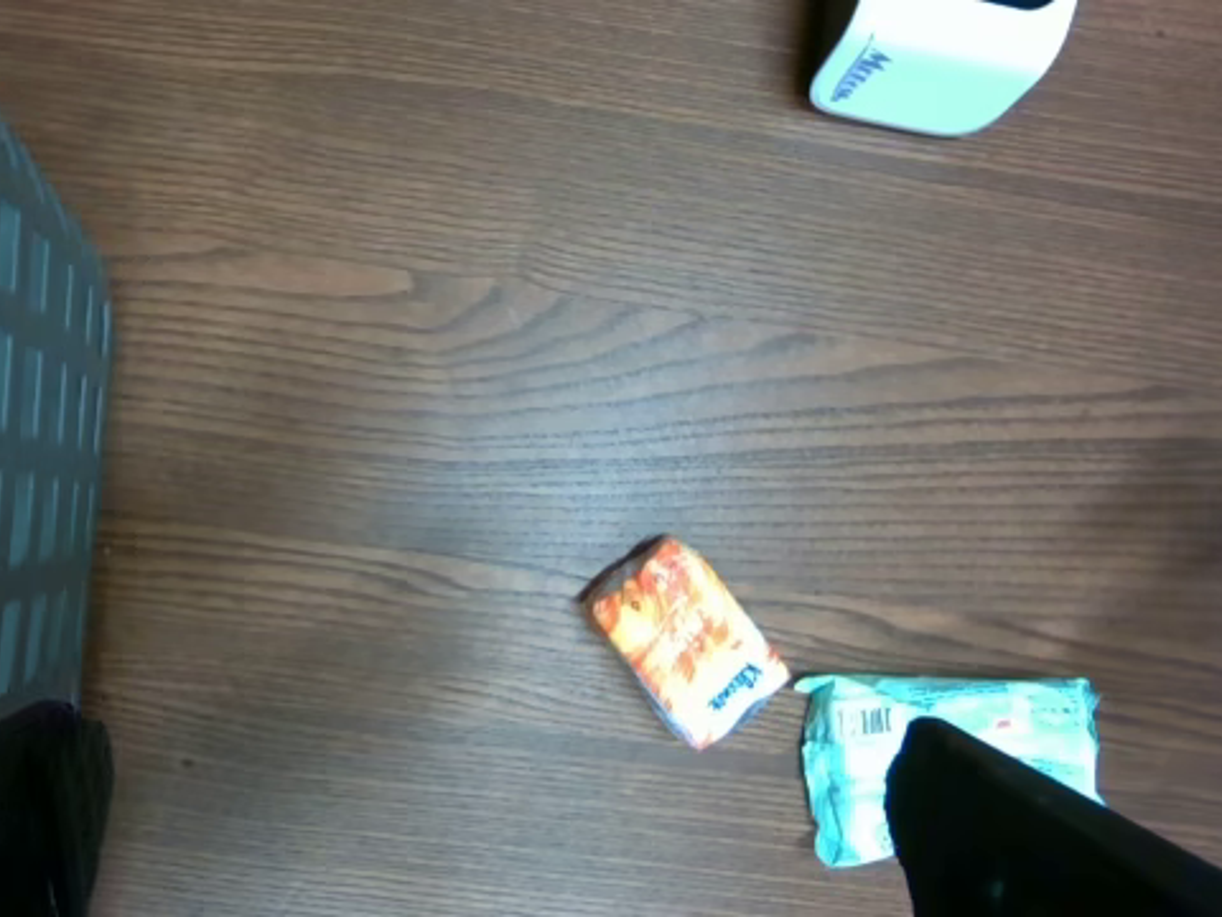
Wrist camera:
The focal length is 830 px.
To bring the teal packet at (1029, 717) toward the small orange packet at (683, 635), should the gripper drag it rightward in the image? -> no
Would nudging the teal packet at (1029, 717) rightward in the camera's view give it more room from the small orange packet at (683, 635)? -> yes
